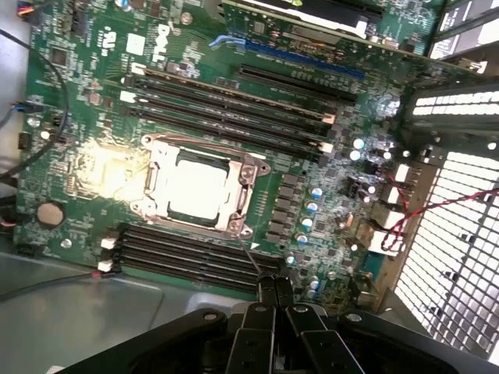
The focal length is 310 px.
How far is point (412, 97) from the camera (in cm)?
23.0
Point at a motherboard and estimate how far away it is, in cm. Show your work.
Location: (232, 125)
Edges: (19, 138), (411, 157)
Size in pixels = √((411 - 19)² + (157 - 138)²) = 392 px
Physical size ≈ 30.3 cm
Depth = focal length · physical size / size in pixels = 310 · 30.3 / 392 = 24.0 cm
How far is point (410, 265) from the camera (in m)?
0.220
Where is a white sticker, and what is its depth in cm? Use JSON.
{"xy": [136, 42], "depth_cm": 22.1}
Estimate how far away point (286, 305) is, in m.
0.114
